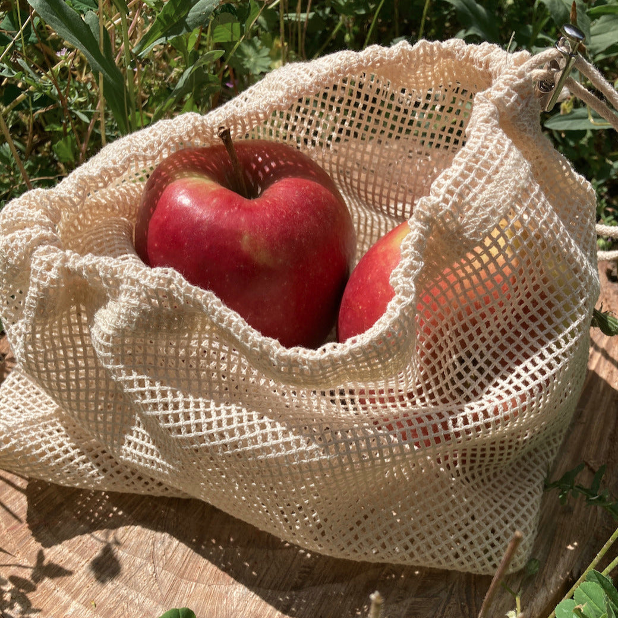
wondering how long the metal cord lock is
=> ~0.030 metres
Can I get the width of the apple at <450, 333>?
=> ~0.082 metres
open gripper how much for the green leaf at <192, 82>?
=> ~0.013 metres
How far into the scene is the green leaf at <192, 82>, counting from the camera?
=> ~0.479 metres
